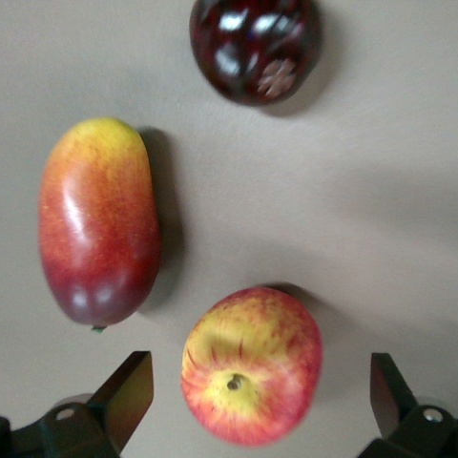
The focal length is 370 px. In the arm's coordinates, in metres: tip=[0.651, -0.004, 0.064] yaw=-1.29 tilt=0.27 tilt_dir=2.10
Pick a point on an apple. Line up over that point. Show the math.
Apple: at (250, 364)
Going straight down, the gripper lands at: (263, 369)
Offset right in the image ≈ -0.005 m
Offset up in the image ≈ 0.003 m
Image right, in the arm's axes = (cos(yaw), sin(yaw)) = (cos(-1.29), sin(-1.29)) = (0.277, -0.961)
Image up, in the arm's axes = (-sin(yaw), cos(yaw)) = (0.961, 0.277)
Move = offset right × image right + offset up × image up = -0.005 × (0.277, -0.961) + 0.003 × (0.961, 0.277) = (0.001, 0.006) m
New position = tip + move = (0.651, -0.004) + (0.001, 0.006) = (0.652, 0.002) m
Length of the move = √(0.001² + 0.006²) = 0.006 m
Lined up before the move (within 0.02 m)? 0.006 < 0.02, so yes
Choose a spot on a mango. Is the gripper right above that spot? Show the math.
Mango: at (99, 220)
Going straight down, the gripper lands at: (263, 369)
Offset right in the image ≈ -0.090 m
Offset up in the image ≈ 0.066 m
Image right, in the arm's axes = (cos(yaw), sin(yaw)) = (cos(-1.29), sin(-1.29)) = (0.277, -0.961)
Image up, in the arm's axes = (-sin(yaw), cos(yaw)) = (0.961, 0.277)
Move = offset right × image right + offset up × image up = -0.090 × (0.277, -0.961) + 0.066 × (0.961, 0.277) = (0.038, 0.105) m
New position = tip + move = (0.651, -0.004) + (0.038, 0.105) = (0.689, 0.101) m
Length of the move = √(0.038² + 0.105²) = 0.112 m
Lined up (within 0.02 m)? 0.112 ≥ 0.02, so no
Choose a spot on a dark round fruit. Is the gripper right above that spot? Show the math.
Dark round fruit: at (254, 49)
Going straight down, the gripper lands at: (263, 369)
Offset right in the image ≈ -0.003 m
Offset up in the image ≈ 0.139 m
Image right, in the arm's axes = (cos(yaw), sin(yaw)) = (cos(-1.29), sin(-1.29)) = (0.277, -0.961)
Image up, in the arm's axes = (-sin(yaw), cos(yaw)) = (0.961, 0.277)
Move = offset right × image right + offset up × image up = -0.003 × (0.277, -0.961) + 0.139 × (0.961, 0.277) = (0.133, 0.041) m
New position = tip + move = (0.651, -0.004) + (0.133, 0.041) = (0.784, 0.037) m
Length of the move = √(0.133² + 0.041²) = 0.139 m
Lined up (within 0.02 m)? 0.139 ≥ 0.02, so no
